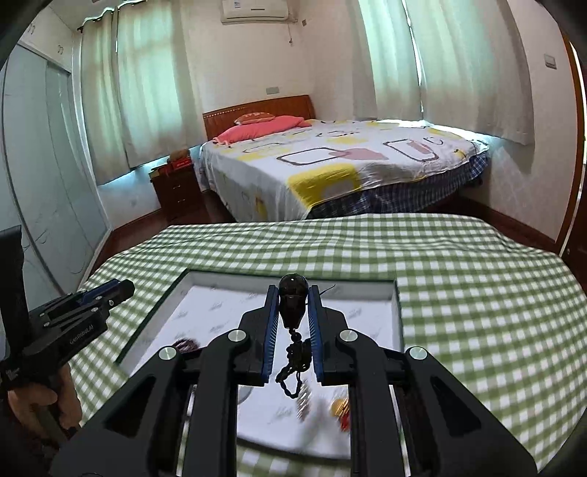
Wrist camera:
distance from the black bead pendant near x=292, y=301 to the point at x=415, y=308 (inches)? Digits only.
8.8

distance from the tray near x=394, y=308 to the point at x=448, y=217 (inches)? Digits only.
13.1

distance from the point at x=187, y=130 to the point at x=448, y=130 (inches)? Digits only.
94.9

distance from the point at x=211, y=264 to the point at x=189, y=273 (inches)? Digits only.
2.7

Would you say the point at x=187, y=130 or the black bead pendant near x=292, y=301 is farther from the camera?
point at x=187, y=130

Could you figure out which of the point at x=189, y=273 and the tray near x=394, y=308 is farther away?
point at x=189, y=273

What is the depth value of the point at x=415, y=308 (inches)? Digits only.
10.1

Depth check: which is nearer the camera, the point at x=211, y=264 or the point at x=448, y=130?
point at x=211, y=264

